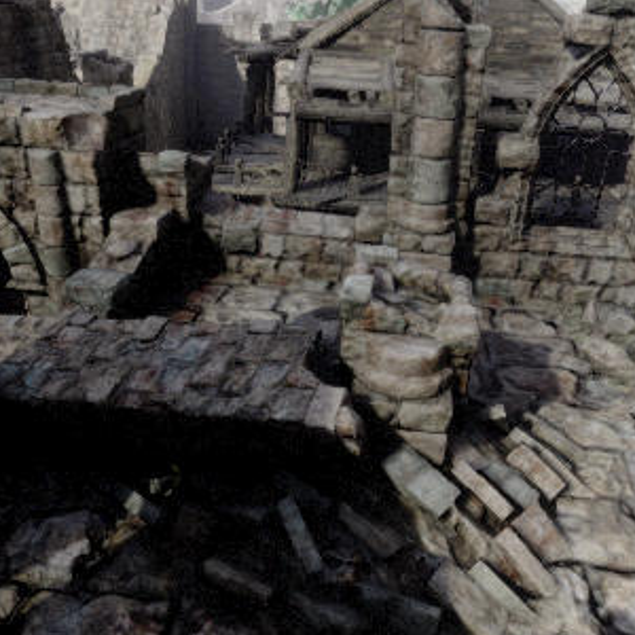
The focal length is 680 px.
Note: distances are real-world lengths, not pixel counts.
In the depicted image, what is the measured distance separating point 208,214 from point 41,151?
110 inches

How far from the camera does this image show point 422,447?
651 cm

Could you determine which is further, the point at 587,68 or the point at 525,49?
the point at 525,49

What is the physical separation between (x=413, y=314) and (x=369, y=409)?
1.04 m

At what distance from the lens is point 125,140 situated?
1179 centimetres

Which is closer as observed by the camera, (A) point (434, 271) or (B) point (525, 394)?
(A) point (434, 271)

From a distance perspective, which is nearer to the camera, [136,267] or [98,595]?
[98,595]

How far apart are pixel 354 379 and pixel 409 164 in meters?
5.10

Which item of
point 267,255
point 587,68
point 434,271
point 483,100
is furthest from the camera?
point 483,100

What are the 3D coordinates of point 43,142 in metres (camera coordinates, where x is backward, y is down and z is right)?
(-10.79, -2.69, -4.18)

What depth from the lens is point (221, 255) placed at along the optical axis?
12351mm

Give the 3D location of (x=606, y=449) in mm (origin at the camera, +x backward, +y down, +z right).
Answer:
(-7784, 1569, 3436)

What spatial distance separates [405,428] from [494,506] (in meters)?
1.10

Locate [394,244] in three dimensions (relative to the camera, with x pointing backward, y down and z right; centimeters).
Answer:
(-1092, -119, 127)

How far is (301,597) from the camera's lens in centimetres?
555

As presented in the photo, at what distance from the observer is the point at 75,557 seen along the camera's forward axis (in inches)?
248

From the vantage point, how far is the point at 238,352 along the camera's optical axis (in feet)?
22.6

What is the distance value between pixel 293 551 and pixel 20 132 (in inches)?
320

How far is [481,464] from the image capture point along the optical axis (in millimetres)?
6731

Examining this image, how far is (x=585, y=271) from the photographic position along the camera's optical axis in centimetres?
1135

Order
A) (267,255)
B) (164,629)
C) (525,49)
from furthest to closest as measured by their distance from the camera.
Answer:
(525,49)
(267,255)
(164,629)

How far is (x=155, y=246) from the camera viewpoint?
1125cm

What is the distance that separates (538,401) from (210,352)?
441cm
